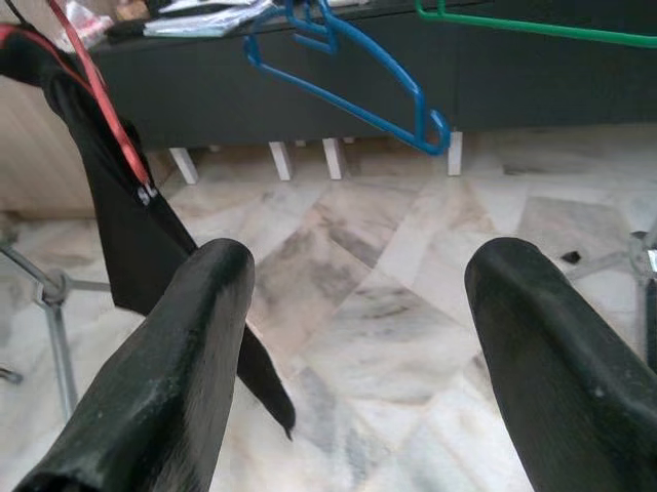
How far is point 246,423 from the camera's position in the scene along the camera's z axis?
850 mm

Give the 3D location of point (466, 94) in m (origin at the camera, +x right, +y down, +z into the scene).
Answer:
(0.341, -0.382, 1.037)

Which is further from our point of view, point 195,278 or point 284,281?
point 284,281

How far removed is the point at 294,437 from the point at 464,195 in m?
0.838

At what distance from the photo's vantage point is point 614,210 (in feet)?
3.611

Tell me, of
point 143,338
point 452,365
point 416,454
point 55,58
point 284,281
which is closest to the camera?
point 143,338

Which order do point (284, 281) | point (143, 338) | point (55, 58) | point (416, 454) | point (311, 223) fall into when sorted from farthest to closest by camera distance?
point (311, 223), point (284, 281), point (416, 454), point (55, 58), point (143, 338)

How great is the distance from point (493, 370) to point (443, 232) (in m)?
1.100

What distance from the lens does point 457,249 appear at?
43.18 inches

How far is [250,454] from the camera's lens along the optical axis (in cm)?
80.4

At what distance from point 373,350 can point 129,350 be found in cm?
89.7

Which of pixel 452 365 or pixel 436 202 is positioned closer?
pixel 452 365

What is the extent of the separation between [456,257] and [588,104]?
48.3 cm

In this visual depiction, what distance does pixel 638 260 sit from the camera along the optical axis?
1.947ft

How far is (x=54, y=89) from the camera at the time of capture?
1.283 feet

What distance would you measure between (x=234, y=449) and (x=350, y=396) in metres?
0.253

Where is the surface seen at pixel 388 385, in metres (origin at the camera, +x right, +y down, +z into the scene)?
(0.120, 0.289, 0.857)

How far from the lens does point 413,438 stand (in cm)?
77.3

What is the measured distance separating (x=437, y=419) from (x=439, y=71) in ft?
2.603

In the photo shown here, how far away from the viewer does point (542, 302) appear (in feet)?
0.245

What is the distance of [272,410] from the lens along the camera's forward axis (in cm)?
65.6

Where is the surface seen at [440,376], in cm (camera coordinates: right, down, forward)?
(22.7, 26.8, 85.1)
